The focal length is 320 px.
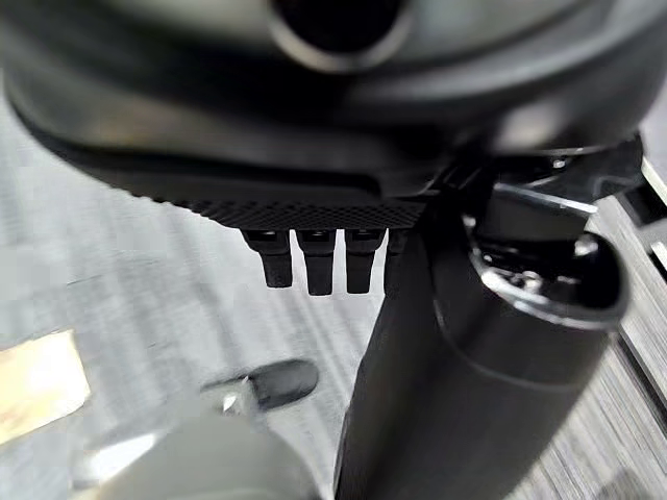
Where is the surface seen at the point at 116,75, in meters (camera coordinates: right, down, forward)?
(-0.034, -0.028, 0.046)

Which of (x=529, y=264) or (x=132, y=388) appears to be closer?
(x=529, y=264)

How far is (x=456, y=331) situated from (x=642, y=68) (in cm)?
5.2

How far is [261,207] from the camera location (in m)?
0.079

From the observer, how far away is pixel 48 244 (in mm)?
550

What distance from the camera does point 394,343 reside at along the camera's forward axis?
7.3cm

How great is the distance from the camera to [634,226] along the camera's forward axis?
101.2 cm

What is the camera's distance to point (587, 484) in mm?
639

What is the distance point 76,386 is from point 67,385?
0.52 inches

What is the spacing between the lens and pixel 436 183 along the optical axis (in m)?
0.065

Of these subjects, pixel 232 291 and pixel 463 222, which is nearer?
pixel 463 222

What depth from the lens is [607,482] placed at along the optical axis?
2.148 feet

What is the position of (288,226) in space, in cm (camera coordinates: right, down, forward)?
(-1.8, -1.1, 9.5)

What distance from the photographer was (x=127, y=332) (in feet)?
1.796

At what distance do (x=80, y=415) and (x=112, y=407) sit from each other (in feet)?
0.141

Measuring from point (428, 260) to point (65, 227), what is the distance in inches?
28.62

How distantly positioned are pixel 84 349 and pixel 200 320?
0.592 feet

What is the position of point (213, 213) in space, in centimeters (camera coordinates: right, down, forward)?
(-3.6, -1.3, 8.4)

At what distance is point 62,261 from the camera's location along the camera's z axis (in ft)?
1.803

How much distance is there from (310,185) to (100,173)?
1.61 inches
